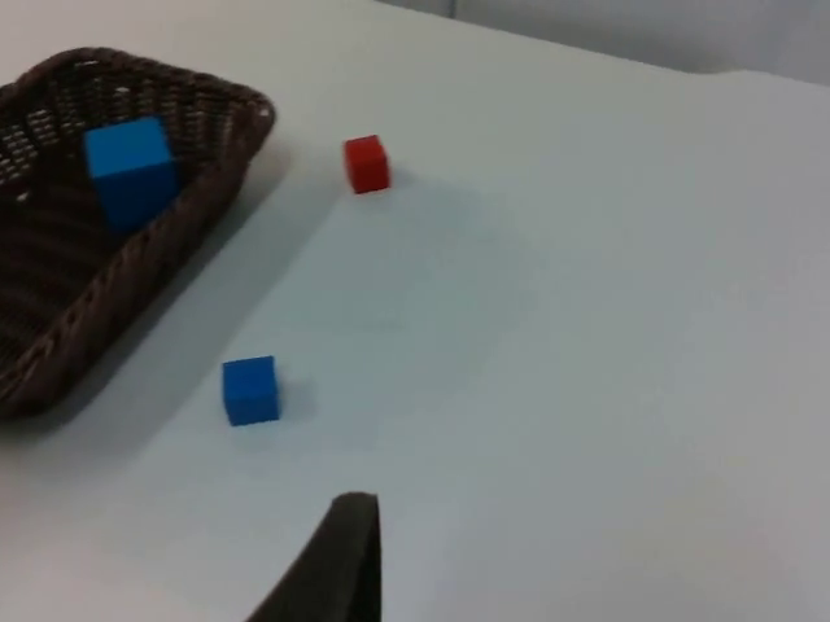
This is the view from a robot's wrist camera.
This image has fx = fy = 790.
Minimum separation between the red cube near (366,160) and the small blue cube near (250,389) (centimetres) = 18.7
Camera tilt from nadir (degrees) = 43
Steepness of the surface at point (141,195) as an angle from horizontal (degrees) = 87
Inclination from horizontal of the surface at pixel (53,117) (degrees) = 73
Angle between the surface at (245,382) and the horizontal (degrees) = 2
